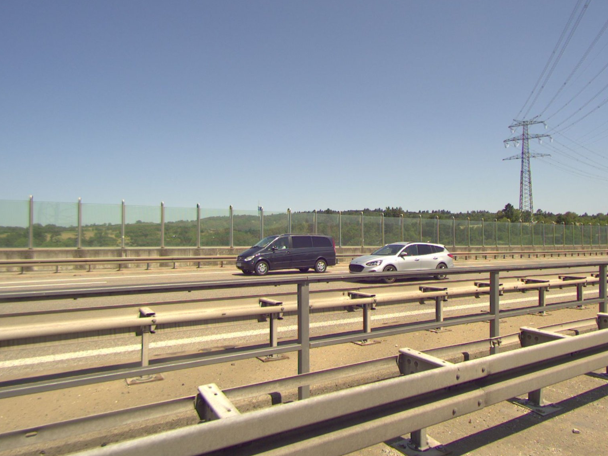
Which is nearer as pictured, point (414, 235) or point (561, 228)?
point (414, 235)

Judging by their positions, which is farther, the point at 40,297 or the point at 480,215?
the point at 480,215

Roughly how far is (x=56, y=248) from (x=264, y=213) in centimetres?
1136

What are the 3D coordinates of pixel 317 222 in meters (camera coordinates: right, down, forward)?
(0.96, -0.40, 27.22)

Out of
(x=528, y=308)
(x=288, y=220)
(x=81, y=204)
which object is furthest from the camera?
(x=288, y=220)

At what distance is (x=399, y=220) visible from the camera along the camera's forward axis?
3131cm

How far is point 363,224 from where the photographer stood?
96.1 ft

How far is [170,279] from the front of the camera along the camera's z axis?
14455 mm

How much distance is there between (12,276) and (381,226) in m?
22.7

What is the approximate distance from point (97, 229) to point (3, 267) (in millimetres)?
4177

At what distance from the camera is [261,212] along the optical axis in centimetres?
2549

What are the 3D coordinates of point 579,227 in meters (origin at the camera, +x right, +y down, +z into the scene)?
(32.13, -0.10, 44.74)

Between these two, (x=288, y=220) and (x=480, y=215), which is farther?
(x=480, y=215)

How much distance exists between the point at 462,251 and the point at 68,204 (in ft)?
62.4

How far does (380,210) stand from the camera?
3019 centimetres

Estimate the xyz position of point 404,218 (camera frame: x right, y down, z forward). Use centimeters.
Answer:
(812, -77, 3131)

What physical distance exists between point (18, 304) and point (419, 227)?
2806 cm

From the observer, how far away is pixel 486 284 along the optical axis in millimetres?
6166

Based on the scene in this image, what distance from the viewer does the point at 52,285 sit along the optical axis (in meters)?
12.9

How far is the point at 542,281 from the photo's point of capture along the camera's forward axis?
6.90 meters

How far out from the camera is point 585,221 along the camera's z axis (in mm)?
45900

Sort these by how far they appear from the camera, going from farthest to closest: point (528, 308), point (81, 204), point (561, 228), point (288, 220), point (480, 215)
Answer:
point (561, 228)
point (480, 215)
point (288, 220)
point (81, 204)
point (528, 308)

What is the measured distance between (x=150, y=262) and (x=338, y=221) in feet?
42.0
